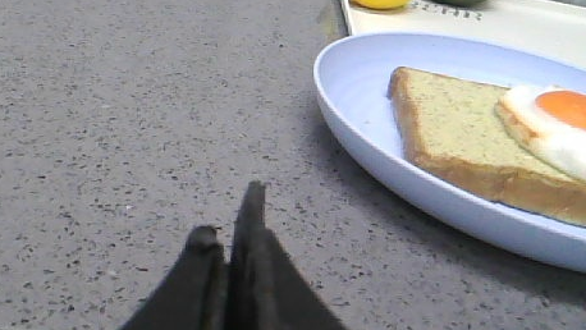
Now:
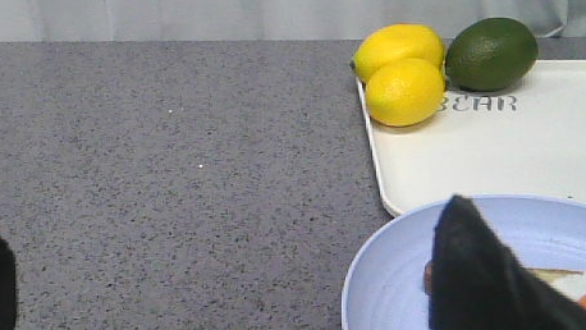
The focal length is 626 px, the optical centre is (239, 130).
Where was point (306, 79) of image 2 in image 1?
out of view
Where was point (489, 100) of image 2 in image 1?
[456, 11]
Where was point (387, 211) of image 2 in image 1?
hidden
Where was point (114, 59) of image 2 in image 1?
out of view
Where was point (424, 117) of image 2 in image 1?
[397, 3]
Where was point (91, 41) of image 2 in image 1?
out of view
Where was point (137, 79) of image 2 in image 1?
out of view
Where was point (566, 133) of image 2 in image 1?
[525, 41]
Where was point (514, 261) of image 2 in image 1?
on the gripper
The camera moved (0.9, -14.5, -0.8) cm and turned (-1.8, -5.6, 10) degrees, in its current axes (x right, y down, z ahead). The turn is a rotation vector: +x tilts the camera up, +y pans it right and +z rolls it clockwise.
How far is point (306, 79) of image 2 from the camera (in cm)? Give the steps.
In image 1: out of view, so can't triangulate
Estimated depth: about 64.8 cm
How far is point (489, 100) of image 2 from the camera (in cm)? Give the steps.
In image 1: (456, 11)
Lens distortion: small
With the camera's turn undone = (456, 11) rotated by (1.8, 5.6, -10) degrees = (502, -58)
Parallax in y = -58 - 100 = -158 px
Pixels from centre = -58 - 130 = -188 px
Depth = (focal length * move down - pixels from centre * move ahead) / parallax = (626 * (-14.5) - (-188) * (-0.8)) / (-158) = (-9077 - 150.4) / (-158) = -9227.4 / (-158) = 58.4 cm
